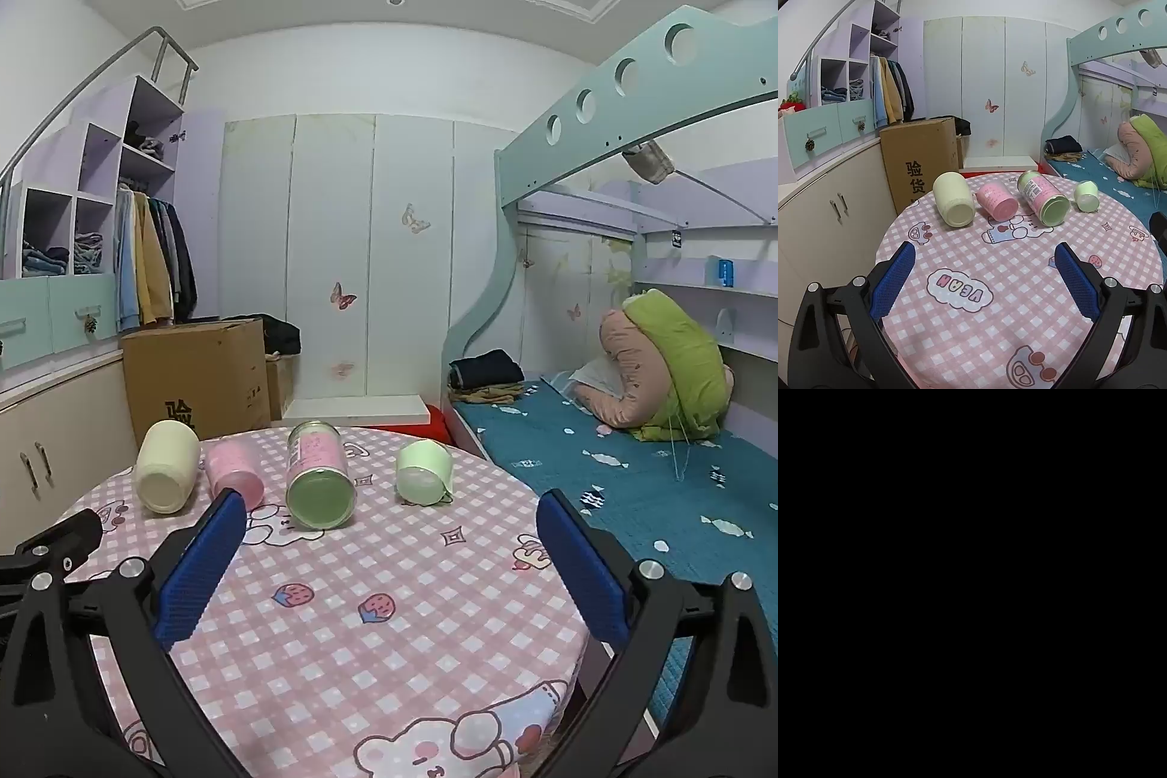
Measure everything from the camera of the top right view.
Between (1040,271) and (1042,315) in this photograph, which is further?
(1040,271)

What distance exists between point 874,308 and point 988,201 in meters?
0.30

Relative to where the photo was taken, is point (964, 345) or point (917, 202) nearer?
point (964, 345)

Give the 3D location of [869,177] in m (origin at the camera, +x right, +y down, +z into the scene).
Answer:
(-0.601, -0.094, 0.949)

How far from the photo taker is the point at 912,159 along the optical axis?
1067 mm

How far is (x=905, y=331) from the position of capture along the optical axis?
166 millimetres

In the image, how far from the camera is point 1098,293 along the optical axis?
0.186 feet

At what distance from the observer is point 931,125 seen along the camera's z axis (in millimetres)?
952

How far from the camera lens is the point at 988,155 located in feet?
5.75

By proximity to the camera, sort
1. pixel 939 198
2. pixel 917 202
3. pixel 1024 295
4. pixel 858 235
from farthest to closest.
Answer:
pixel 858 235
pixel 917 202
pixel 939 198
pixel 1024 295

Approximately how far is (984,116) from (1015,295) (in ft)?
5.27

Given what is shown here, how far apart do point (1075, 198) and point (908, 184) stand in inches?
40.08

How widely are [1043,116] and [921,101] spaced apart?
1.13m

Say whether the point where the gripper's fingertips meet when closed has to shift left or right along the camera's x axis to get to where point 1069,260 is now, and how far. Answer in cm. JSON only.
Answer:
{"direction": "right", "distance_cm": 4.3}

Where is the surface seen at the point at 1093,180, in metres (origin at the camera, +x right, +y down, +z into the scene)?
(0.864, -0.101, 1.105)

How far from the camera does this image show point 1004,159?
1.64 meters

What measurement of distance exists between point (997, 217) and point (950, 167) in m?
0.82

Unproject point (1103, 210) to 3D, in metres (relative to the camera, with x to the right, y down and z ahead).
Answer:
(0.304, 0.038, 0.349)

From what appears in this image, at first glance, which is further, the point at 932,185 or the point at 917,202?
the point at 932,185

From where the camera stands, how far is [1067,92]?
1386 millimetres

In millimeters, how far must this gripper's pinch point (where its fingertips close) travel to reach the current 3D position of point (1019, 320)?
132

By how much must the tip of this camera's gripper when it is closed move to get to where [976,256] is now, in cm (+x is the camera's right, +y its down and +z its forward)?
(-0.3, 6.4, 15.0)

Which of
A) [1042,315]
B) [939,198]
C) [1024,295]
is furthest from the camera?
[939,198]

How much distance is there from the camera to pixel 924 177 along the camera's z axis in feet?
3.68

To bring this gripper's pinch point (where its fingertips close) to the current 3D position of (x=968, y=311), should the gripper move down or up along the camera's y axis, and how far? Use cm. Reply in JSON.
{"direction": "down", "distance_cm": 11.1}

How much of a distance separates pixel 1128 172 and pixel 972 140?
141.1cm

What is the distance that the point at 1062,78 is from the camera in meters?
1.33
